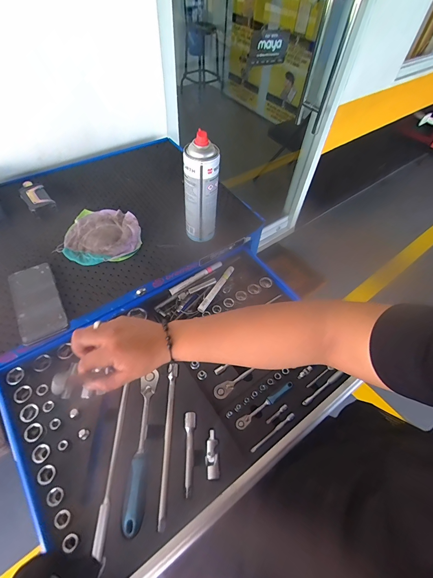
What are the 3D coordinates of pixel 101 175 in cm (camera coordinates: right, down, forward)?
(-30.6, -30.2, 74.3)

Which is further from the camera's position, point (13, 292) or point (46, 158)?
point (46, 158)

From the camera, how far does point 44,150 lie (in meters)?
0.740

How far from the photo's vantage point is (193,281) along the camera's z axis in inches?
25.54

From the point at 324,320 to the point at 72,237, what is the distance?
1.721 ft

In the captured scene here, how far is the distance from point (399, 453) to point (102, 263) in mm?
552

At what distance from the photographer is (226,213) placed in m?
0.715

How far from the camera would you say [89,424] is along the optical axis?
48.4 centimetres

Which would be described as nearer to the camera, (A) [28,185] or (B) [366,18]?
(A) [28,185]

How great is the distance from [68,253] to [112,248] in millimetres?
95

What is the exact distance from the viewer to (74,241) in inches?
23.17

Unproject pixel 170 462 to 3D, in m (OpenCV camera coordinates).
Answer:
(-0.074, 0.281, 0.455)

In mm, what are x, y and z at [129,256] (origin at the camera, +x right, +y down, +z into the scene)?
(-182, -67, 582)

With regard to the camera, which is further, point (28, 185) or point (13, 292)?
point (28, 185)

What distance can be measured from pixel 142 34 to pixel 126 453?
965mm

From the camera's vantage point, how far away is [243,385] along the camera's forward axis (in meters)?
0.524

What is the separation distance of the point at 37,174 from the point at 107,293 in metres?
0.408

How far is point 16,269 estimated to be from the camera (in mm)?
556

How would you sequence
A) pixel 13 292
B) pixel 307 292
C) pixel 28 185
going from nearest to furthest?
pixel 13 292 < pixel 28 185 < pixel 307 292

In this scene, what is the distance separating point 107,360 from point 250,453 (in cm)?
28.9

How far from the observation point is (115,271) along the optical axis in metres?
0.565

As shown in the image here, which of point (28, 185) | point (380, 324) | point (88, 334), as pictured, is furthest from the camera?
point (28, 185)

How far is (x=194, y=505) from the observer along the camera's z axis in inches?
16.53
